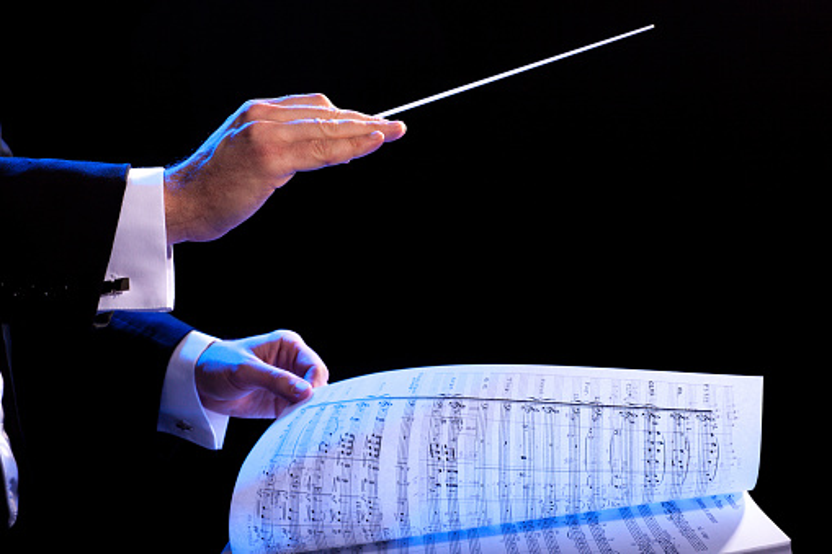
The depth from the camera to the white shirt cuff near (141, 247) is 94.0 cm.
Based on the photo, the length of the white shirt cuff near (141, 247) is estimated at 10.8 cm.
